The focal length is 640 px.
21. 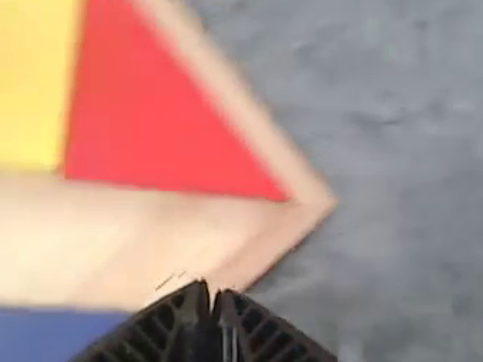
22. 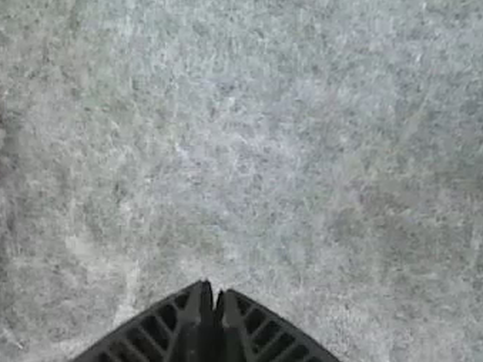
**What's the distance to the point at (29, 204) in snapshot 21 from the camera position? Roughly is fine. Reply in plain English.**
Measured from the camera, the point at (29, 204) in snapshot 21 is 7 inches away.

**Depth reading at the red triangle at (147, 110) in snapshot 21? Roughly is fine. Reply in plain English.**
The red triangle at (147, 110) in snapshot 21 has a depth from the camera of 8 inches.

